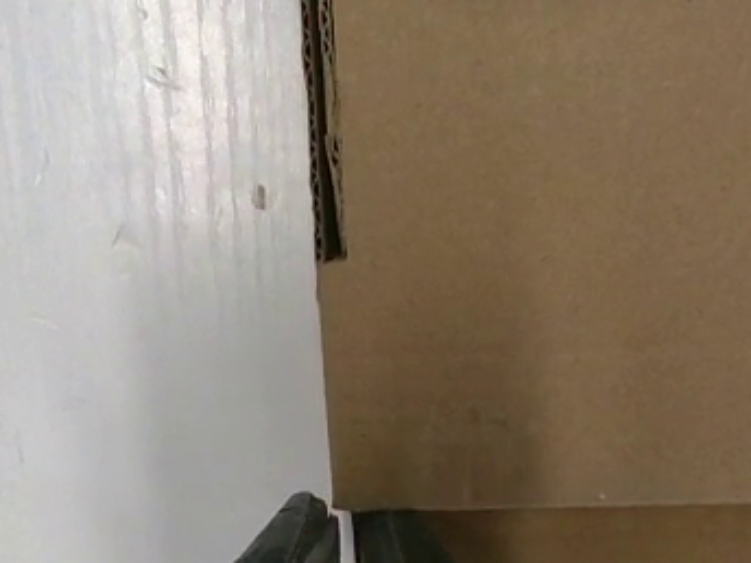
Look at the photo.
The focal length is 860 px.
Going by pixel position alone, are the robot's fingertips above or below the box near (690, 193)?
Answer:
below
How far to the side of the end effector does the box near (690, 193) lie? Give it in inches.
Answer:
1.9 in to the right
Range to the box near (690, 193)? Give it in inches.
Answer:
4.7 in
